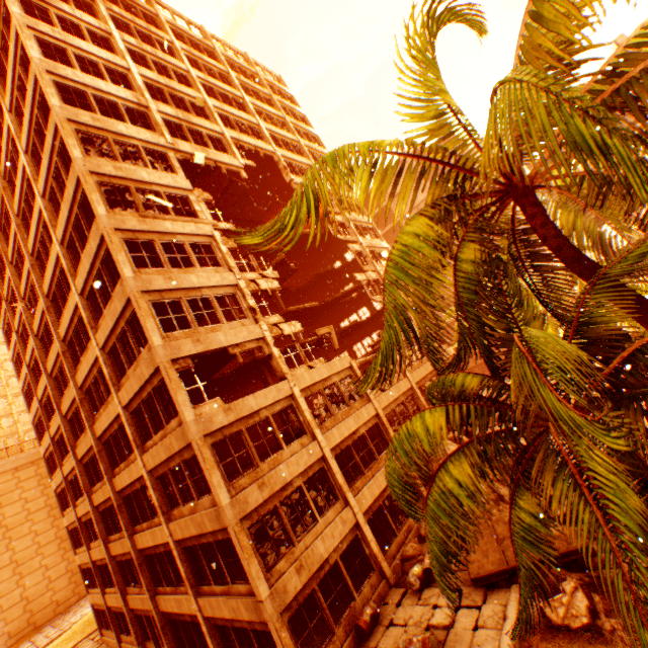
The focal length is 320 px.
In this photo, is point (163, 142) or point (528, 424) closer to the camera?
point (528, 424)

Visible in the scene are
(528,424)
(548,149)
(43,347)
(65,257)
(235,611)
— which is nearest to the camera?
(548,149)

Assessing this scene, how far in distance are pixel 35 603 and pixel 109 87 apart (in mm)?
51190

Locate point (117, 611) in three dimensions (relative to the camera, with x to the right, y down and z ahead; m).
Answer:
(-13.48, 18.78, 21.20)

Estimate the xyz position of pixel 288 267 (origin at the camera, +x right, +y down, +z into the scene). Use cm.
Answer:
(-284, -445, 2564)

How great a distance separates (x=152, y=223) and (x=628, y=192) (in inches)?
632

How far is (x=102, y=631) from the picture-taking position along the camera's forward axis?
79.7 ft

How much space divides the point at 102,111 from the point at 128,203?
616 centimetres

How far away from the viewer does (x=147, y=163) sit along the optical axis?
16.3 metres

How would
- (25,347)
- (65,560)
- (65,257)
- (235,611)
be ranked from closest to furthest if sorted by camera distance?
1. (235,611)
2. (65,257)
3. (25,347)
4. (65,560)

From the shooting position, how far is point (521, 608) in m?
3.18

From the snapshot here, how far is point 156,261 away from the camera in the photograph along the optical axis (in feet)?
55.0

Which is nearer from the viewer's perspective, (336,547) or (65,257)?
(336,547)

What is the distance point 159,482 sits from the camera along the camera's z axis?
13867mm

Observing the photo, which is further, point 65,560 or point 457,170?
point 65,560

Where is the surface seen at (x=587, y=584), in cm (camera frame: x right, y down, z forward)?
(766, 758, 941)

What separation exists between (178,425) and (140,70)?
21.3m

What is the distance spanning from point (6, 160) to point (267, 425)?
87.3ft

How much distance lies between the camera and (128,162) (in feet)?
58.2

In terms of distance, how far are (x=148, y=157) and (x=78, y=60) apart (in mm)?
6244

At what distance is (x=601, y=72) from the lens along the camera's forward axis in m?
3.73

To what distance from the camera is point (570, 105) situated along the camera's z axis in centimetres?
220

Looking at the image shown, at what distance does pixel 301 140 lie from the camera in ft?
103
